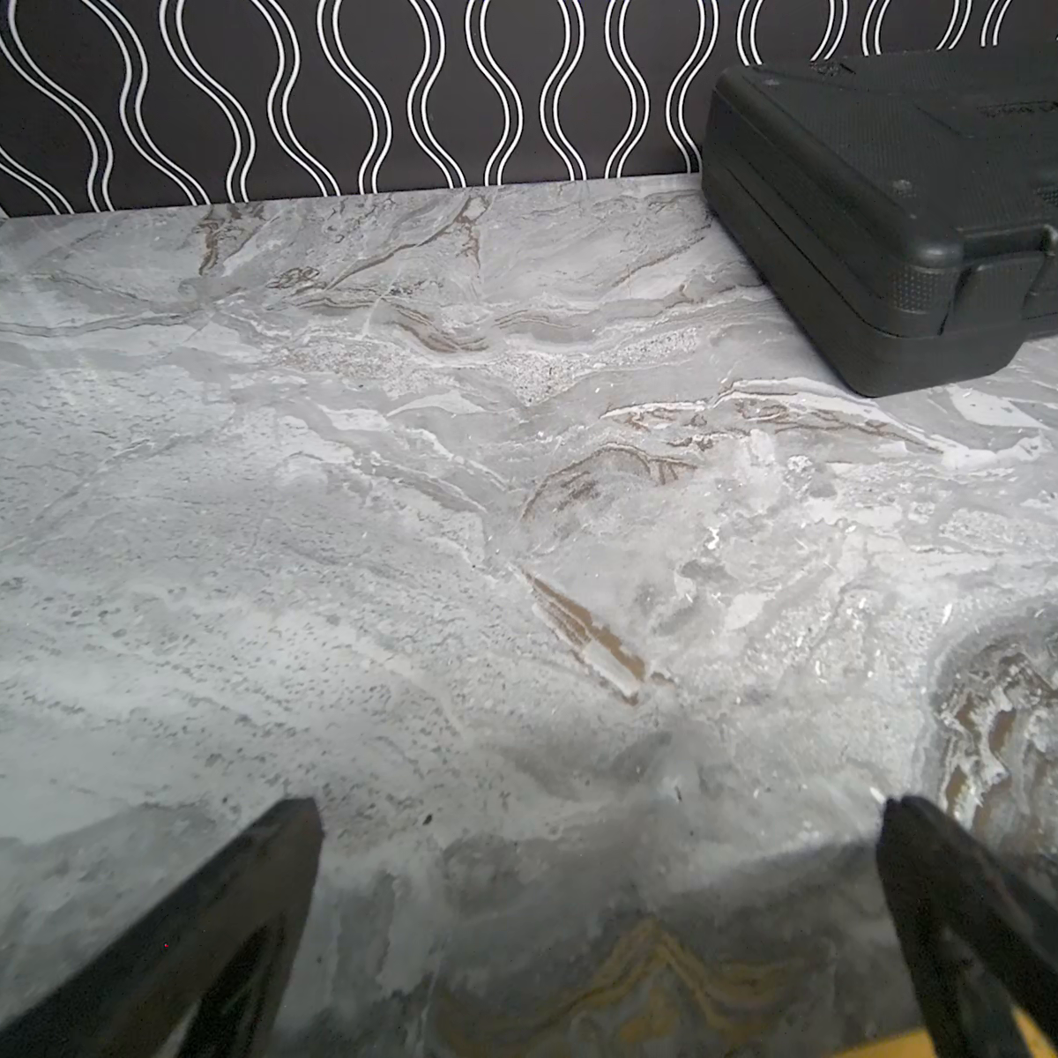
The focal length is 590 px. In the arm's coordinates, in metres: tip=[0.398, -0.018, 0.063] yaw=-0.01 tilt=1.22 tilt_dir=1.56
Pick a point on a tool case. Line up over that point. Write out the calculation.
Tool case: pixel (963, 182)
Going straight down, the gripper lands at: (604, 909)
Gap right in the picture ~ 0.132 m
Gap up in the picture ~ 0.202 m
Picture right, in the arm's axes = (cos(yaw), sin(yaw)) = (cos(-0.01), sin(-0.01)) = (1.000, -0.010)
Picture up, in the arm's axes = (-sin(yaw), cos(yaw)) = (0.010, 1.000)
Move = gap right * picture right + gap up * picture up = 0.132 * (1.000, -0.010) + 0.202 * (0.010, 1.000) = (0.134, 0.201) m
Goal = tip + move = (0.398, -0.018) + (0.134, 0.201) = (0.532, 0.183) m
Length of the move = sqrt(0.134**2 + 0.201**2) = 0.242 m
Lined up before the move (within 0.02 m)? 0.242 >= 0.02, so no
